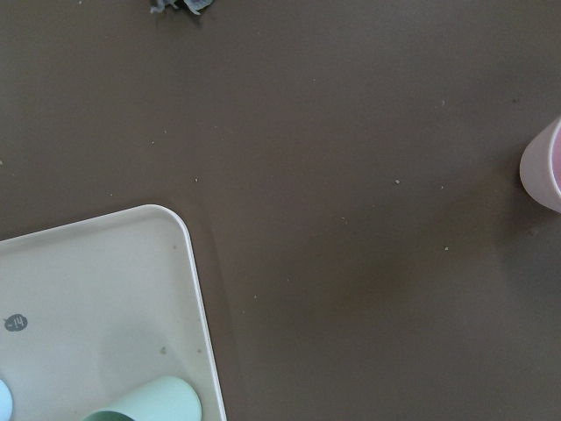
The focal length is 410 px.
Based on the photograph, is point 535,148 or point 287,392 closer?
point 535,148

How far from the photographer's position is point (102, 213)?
14.45 inches

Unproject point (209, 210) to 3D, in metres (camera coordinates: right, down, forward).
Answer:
(-0.060, 0.001, 0.342)

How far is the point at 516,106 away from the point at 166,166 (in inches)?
10.83

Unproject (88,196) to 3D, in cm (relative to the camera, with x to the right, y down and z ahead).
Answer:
(-17.7, -1.2, 37.0)

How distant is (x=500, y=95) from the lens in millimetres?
287

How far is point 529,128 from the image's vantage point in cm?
28.3

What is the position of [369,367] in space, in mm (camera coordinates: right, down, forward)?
(67, 121, 310)

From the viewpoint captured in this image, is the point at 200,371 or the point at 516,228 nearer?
the point at 516,228

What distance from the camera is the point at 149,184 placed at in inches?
13.99

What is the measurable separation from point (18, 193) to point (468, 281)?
405 millimetres

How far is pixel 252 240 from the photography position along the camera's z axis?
333 millimetres

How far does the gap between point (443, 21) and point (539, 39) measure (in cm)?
6.5

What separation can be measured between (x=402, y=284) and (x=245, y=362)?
0.143 m

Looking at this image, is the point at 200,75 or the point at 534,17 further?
the point at 200,75

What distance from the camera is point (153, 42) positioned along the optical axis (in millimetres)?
353

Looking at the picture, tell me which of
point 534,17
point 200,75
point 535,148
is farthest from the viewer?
point 200,75

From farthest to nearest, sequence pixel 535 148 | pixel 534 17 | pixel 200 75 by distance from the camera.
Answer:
pixel 200 75, pixel 534 17, pixel 535 148

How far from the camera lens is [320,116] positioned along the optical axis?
0.318m

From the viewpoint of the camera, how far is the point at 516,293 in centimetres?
28.6

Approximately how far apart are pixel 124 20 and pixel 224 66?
0.107m

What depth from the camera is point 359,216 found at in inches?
12.26

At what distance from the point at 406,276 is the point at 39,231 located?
334mm
